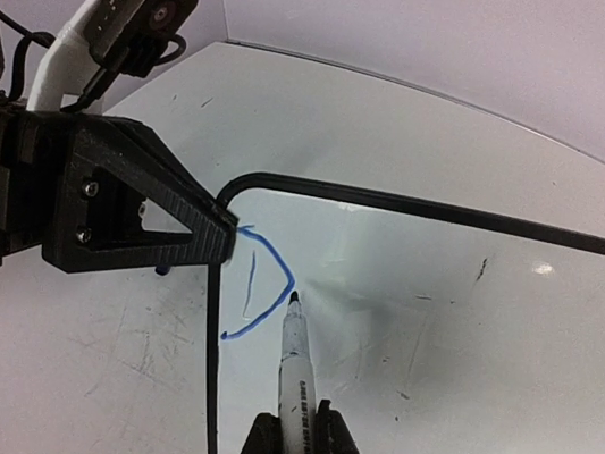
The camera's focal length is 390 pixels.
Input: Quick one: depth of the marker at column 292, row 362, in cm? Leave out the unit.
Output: 10.8
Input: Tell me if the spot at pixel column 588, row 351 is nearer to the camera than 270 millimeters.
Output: yes
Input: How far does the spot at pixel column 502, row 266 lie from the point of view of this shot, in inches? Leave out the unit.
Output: 5.1
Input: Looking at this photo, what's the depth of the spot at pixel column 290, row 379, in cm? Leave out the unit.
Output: 10.2
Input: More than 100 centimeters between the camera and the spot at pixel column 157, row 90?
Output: no
